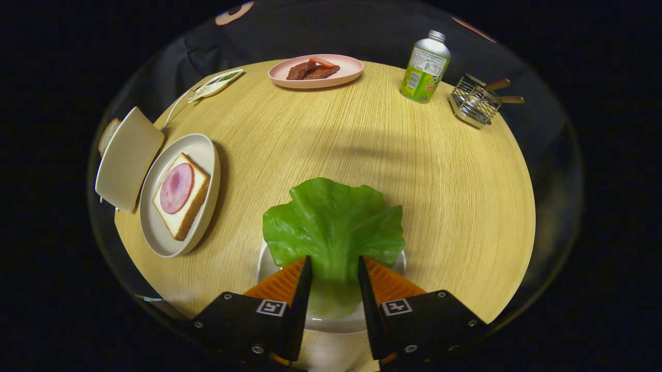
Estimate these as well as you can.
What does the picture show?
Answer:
A gripper is at a large green lettuce leaf over a plate, with a slice of bread topped with a round pink slice, a plate of brown food, a bottle and a small wire basket nearby.
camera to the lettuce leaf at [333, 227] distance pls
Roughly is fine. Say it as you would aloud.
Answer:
one hundred thirty-three millimetres
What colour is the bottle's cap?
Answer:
White or silver
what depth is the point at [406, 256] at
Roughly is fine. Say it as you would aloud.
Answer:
one hundred fifty-five millimetres
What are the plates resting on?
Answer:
A light wooden table
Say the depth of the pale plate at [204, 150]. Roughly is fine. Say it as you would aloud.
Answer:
one hundred ninety-four millimetres
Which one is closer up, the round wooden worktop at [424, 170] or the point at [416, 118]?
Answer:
the round wooden worktop at [424, 170]
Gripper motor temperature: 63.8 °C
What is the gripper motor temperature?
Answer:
The gripper motor temperature is 63.8 °C.
